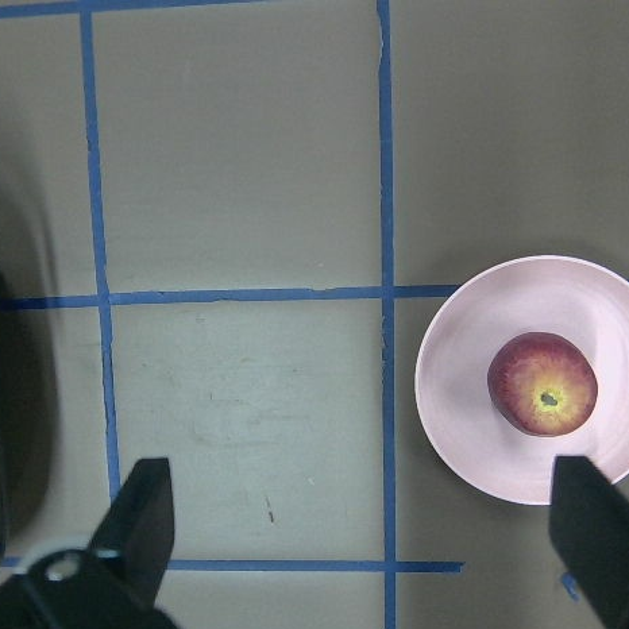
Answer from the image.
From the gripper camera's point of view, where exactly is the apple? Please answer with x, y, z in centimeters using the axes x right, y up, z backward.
(15.9, -4.2, -44.2)

